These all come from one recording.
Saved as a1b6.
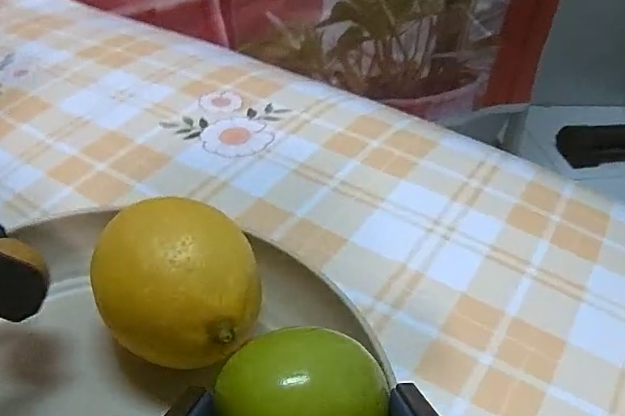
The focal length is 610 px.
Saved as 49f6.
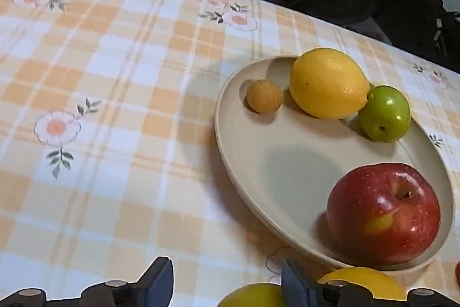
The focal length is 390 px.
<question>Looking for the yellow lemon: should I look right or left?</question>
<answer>Right.</answer>
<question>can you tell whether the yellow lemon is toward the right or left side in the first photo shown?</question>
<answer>Left.</answer>
